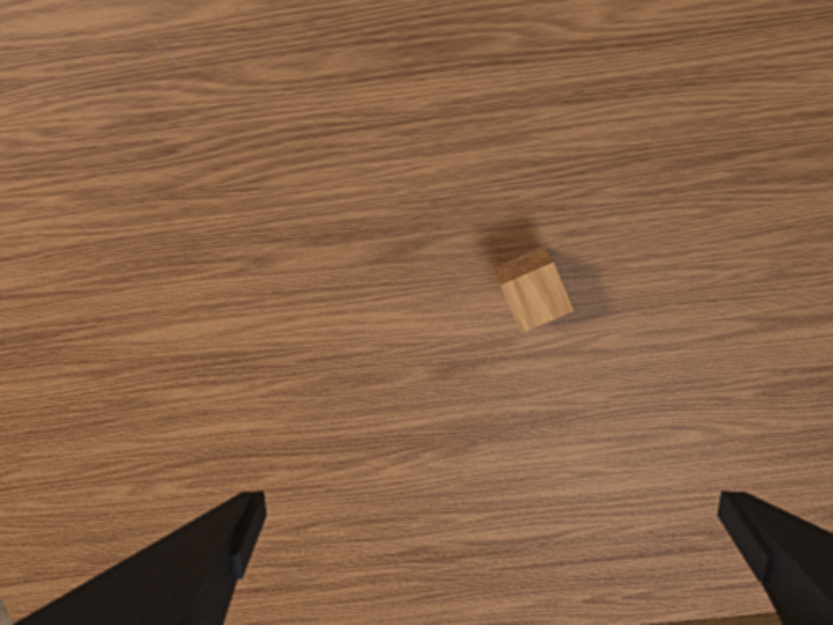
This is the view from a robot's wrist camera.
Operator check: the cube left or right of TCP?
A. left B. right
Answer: B
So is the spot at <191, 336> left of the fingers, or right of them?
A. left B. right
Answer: A
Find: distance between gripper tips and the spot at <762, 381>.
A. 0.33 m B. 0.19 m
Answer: A
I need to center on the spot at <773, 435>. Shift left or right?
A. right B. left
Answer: A
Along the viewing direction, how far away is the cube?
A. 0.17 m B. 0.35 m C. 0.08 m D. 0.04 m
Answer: B
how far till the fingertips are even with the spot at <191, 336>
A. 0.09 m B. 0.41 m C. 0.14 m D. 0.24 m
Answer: D
